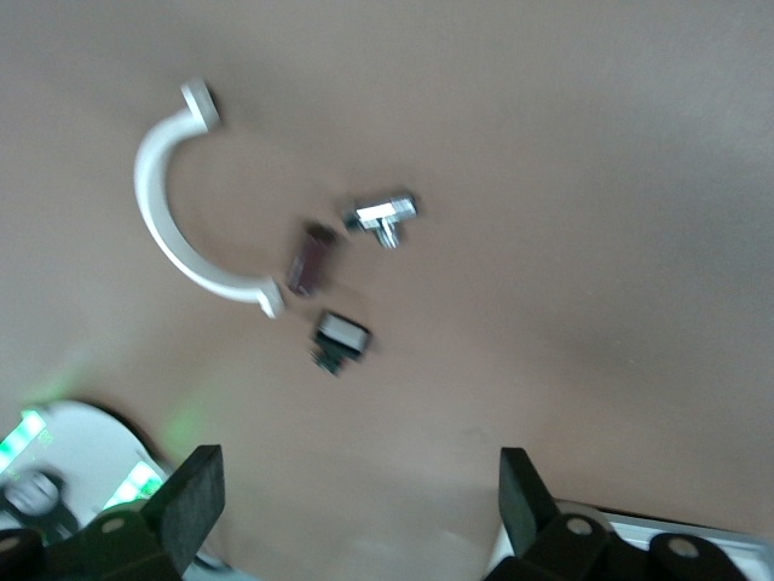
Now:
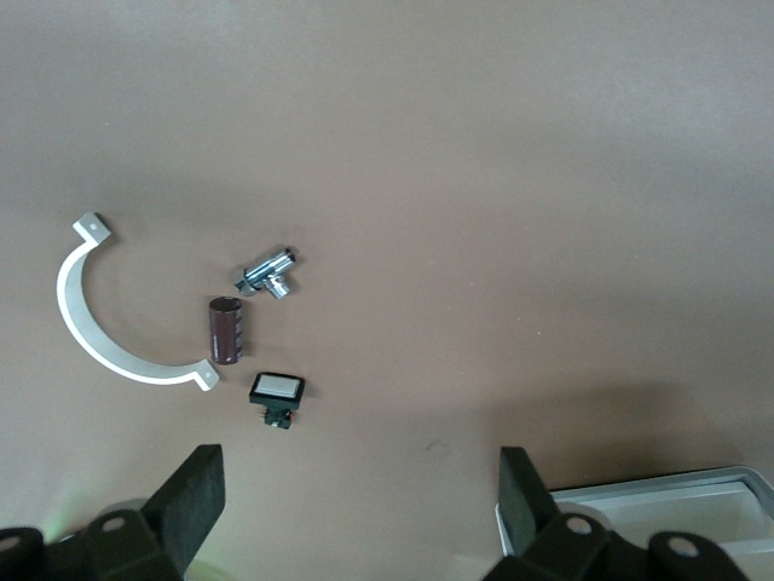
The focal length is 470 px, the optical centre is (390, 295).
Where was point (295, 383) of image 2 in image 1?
[362, 334]
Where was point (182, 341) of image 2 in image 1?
[255, 255]
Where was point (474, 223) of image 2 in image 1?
[622, 233]
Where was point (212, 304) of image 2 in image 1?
[307, 228]
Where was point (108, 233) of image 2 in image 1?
[216, 115]
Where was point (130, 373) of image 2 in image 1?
[189, 271]
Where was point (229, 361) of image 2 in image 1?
[301, 291]
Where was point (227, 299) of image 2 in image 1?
[323, 227]
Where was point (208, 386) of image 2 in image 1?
[272, 312]
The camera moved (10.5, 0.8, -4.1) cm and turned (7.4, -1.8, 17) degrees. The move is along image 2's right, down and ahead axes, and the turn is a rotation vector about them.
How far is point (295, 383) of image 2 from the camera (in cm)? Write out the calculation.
In image 1: (362, 334)
Lens distortion: small
With the camera's turn undone = (362, 334) rotated by (-7.4, 1.8, -17) degrees = (398, 400)
Parallax in x = 398 - 295 = 103 px
Pixels from centre = 398 - 390 = 8 px
Depth = (focal length × move right - pixels from centre × move ahead) / parallax = (470 × 10.5 - 8 × (-4.1)) / 103 = (4935 - (-32.8)) / 103 = 4967.8 / 103 = 48.2 cm
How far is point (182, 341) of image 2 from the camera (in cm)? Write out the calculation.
In image 1: (255, 255)
Lens distortion: small
With the camera's turn undone = (255, 255) rotated by (-7.4, 1.8, -17) degrees = (273, 354)
Parallax in x = 273 - 182 = 91 px
Pixels from centre = 273 - 390 = -117 px
Depth = (focal length × move right - pixels from centre × move ahead) / parallax = (470 × 10.5 - (-117) × (-4.1)) / 91 = (4935 - 479.7) / 91 = 4455.3 / 91 = 49.0 cm
